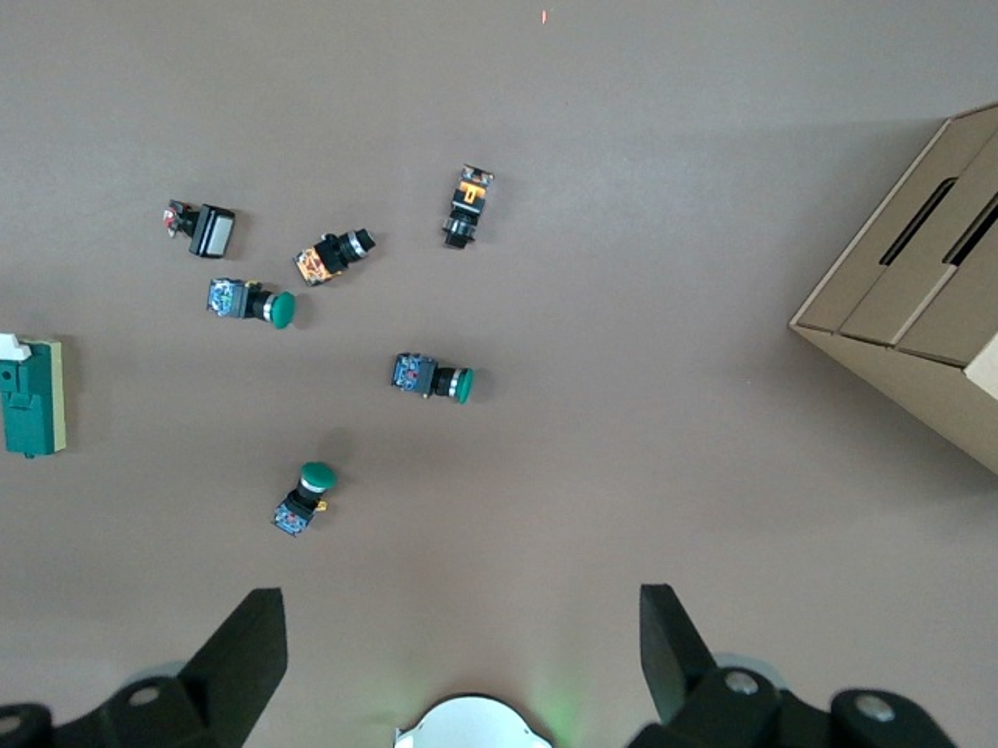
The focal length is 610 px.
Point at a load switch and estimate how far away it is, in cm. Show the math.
Position in the image: (33, 401)
Opposite edges: (29, 340), (35, 457)
Span in the image = √((35 − 29)² + (457 − 340)²) = 117 px
Actual span ≈ 12.5 cm
Depth = focal length × actual span / span in the image = 610 × 12.5 / 117 = 65.2 cm
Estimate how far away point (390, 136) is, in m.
0.591
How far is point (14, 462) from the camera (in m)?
0.671
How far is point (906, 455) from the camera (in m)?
0.638
